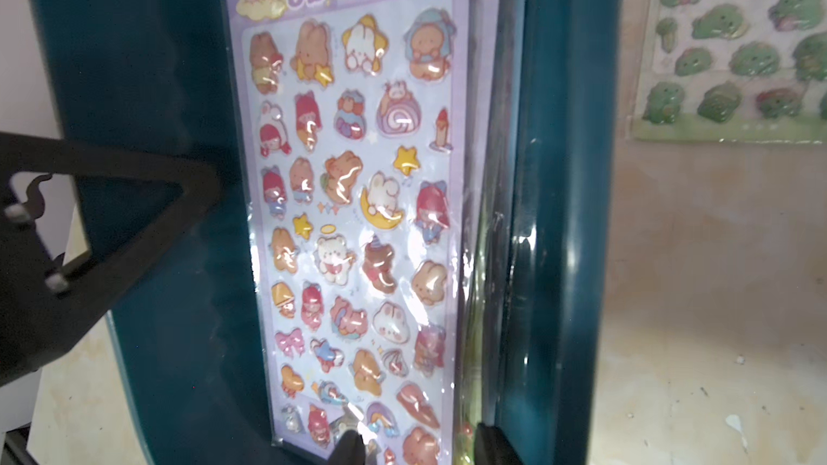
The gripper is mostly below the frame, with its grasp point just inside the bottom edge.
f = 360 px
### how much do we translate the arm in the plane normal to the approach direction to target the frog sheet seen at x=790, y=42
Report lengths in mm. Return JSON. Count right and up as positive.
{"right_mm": 156, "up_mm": 91}

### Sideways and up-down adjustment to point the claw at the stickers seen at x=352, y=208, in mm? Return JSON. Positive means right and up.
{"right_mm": -27, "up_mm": 39}

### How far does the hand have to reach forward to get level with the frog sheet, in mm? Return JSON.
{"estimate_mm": 114}

